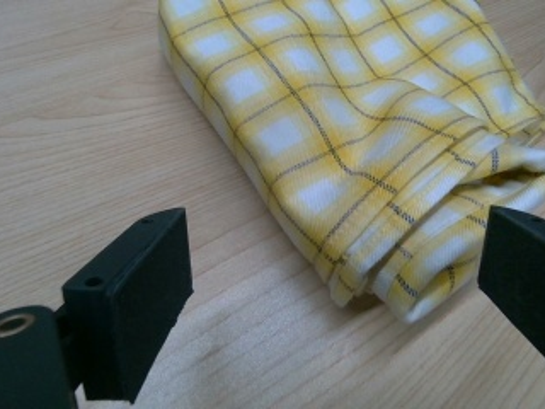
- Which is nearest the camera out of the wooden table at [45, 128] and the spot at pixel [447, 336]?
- The nearer one is the spot at pixel [447, 336].
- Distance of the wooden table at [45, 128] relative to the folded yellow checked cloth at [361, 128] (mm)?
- Estimated: 147 millimetres.
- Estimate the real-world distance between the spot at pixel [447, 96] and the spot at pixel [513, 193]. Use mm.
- Close to 63 millimetres.
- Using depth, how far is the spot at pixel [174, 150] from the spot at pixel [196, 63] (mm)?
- roughly 41 millimetres
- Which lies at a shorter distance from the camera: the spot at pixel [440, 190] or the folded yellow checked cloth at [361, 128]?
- The spot at pixel [440, 190] is closer.
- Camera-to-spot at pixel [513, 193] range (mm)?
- I'd say 125 millimetres.
